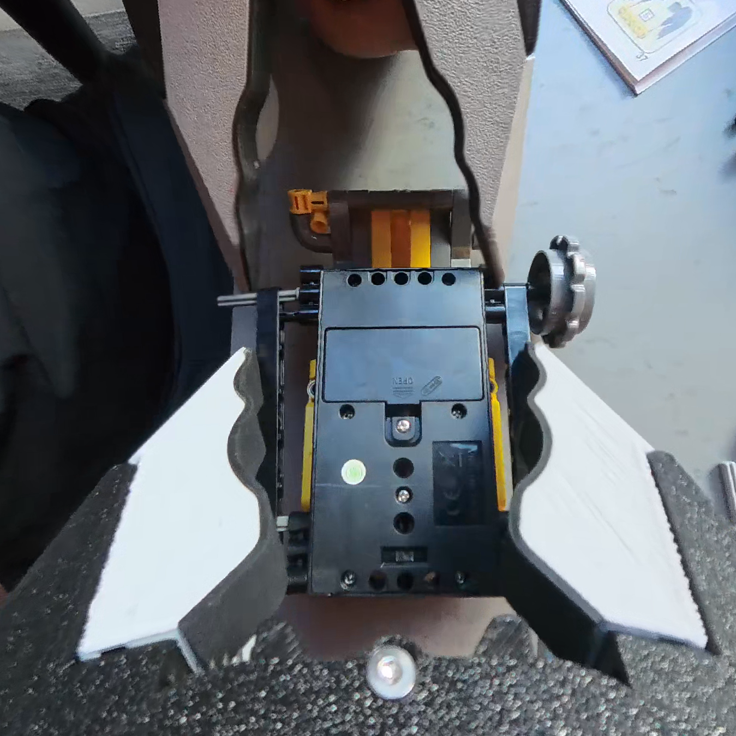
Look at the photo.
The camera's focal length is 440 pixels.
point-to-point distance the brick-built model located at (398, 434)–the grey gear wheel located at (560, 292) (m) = 0.071
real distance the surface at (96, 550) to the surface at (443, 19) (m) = 0.143
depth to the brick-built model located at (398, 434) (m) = 0.135
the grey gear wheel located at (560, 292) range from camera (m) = 0.143
